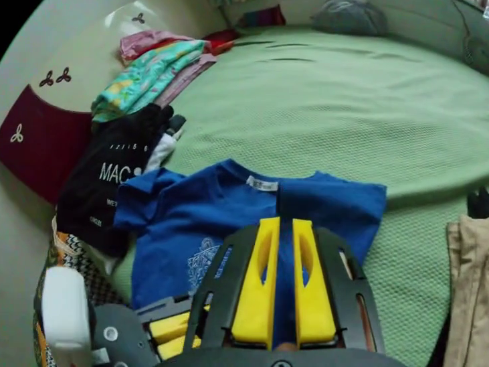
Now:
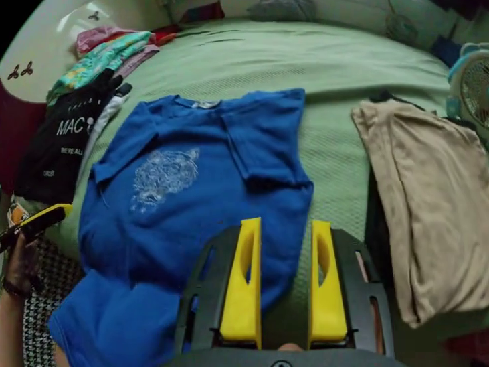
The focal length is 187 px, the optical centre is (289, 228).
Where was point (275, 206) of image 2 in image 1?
hidden
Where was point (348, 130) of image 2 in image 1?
[439, 258]
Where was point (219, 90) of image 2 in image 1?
[292, 154]
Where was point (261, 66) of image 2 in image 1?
[341, 119]
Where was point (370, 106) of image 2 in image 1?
[470, 227]
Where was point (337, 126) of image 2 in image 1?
[430, 251]
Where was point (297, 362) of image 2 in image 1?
on the gripper
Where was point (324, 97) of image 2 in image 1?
[421, 199]
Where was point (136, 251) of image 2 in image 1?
hidden
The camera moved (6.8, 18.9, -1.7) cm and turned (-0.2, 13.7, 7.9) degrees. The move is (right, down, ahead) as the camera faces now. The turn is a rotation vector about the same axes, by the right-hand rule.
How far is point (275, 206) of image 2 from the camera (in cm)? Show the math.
In image 1: hidden, so can't triangulate
Depth by eye: about 23.7 cm
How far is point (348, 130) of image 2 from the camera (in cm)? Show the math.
In image 1: (439, 258)
Lens distortion: too large to triangulate
Depth by eye: about 29.5 cm
